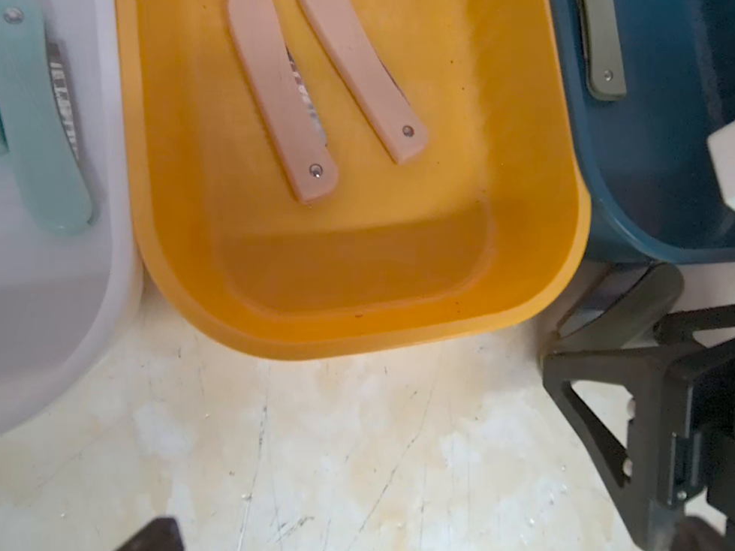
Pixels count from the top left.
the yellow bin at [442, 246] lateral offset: Right by 1.2cm.
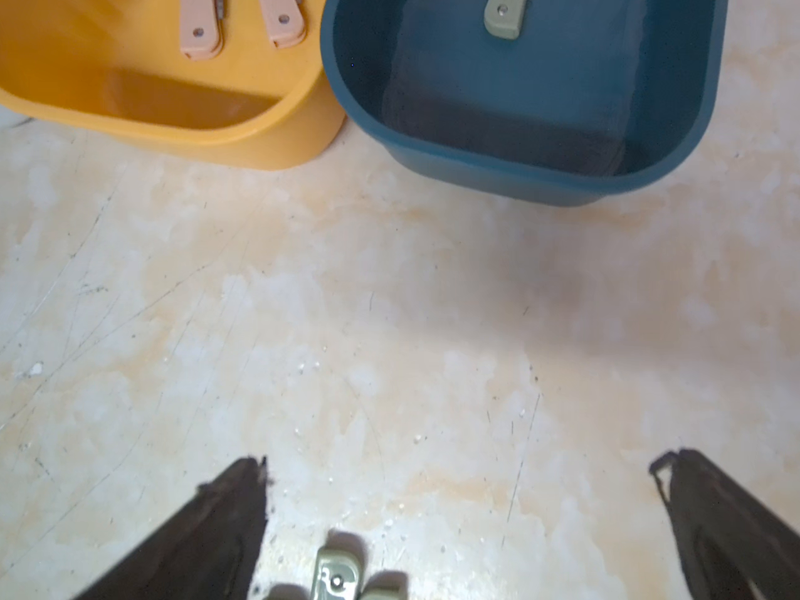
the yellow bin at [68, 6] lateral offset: Left by 21.5cm.
